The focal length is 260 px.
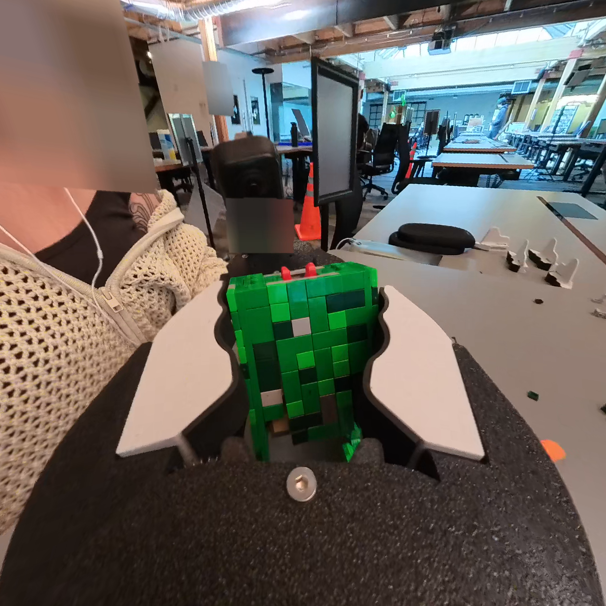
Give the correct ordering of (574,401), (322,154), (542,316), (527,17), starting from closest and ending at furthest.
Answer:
(574,401) < (542,316) < (322,154) < (527,17)

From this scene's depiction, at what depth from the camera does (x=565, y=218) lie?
0.89 metres

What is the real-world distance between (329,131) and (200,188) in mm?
1625

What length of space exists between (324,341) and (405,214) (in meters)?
1.00

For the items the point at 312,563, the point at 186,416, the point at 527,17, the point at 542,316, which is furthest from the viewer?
the point at 527,17

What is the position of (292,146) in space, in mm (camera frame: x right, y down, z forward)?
(-132, -2230, 3731)

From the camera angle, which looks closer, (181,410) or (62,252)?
(181,410)

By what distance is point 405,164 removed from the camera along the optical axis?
2.87m

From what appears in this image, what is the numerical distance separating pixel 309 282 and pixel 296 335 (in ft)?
0.08

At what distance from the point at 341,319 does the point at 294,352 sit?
0.02 m

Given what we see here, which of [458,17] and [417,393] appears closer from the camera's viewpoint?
[417,393]

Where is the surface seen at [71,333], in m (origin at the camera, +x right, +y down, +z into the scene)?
(-0.195, 0.026, 0.222)

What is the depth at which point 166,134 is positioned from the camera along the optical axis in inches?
78.15

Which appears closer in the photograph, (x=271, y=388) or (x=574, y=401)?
(x=271, y=388)

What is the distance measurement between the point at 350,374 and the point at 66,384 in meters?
0.24

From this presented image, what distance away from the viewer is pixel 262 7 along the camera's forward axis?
453.0 centimetres

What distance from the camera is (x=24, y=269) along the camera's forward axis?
0.678 ft

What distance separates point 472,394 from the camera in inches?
2.79

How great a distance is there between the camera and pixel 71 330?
8.77 inches

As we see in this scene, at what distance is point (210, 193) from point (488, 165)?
2389 mm

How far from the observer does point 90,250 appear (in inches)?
10.43

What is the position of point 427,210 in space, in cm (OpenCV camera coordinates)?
(48.7, -35.8, 101.2)

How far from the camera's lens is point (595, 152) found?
13.231 ft
